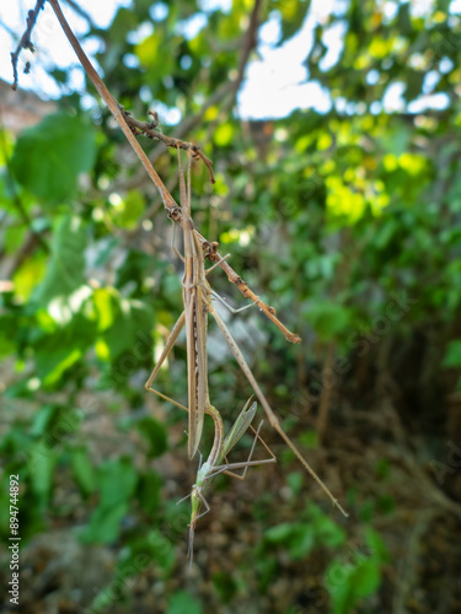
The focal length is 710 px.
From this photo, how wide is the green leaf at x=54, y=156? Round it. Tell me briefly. Roughly 5 centimeters.
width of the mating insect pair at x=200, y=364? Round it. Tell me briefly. About 3 centimeters.
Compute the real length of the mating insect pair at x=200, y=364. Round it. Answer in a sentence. It comes to about 11 centimeters.
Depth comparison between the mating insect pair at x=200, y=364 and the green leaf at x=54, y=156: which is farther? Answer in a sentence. The green leaf is farther.
